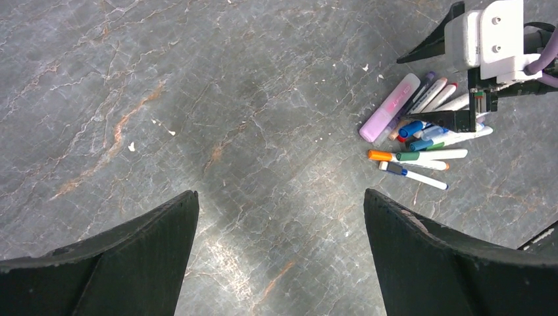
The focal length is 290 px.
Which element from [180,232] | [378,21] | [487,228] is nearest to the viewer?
[180,232]

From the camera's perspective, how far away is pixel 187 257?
0.132 metres

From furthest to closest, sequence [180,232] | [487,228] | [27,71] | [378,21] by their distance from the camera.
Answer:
[487,228], [378,21], [27,71], [180,232]

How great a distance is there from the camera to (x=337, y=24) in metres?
0.381

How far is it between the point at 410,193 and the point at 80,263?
406mm

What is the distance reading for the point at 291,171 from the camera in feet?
1.196

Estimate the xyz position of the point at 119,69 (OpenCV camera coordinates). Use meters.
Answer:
(-0.189, -0.103, 0.325)

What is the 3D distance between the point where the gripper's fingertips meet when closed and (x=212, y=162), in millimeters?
213

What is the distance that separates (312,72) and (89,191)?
303 millimetres

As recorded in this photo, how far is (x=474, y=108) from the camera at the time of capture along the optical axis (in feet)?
0.840

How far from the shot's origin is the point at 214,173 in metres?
0.345

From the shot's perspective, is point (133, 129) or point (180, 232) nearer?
point (180, 232)

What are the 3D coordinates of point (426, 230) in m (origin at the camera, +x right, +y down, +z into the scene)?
(0.045, 0.023, 0.089)

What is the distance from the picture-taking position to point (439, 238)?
0.271 feet

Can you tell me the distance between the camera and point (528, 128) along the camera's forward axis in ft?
1.463

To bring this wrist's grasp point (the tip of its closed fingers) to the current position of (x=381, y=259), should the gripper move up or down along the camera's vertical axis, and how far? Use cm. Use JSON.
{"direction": "down", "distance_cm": 2.4}

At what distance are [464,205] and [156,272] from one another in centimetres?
44.8

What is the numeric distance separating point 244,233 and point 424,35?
374 millimetres

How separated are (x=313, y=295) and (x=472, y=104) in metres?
0.285

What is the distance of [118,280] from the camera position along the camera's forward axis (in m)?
0.076

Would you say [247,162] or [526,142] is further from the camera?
[526,142]

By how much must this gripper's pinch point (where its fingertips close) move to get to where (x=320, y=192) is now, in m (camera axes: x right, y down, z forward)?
(0.051, 0.025, 0.223)

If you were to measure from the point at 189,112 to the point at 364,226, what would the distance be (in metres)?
0.269

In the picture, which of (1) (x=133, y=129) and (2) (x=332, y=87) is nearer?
(1) (x=133, y=129)

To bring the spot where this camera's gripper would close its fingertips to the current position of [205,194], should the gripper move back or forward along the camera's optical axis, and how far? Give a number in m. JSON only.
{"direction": "forward", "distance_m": 0.193}

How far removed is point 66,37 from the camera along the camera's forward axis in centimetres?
31.4

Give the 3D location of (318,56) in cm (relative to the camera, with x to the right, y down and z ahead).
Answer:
(4.6, -13.5, 37.5)
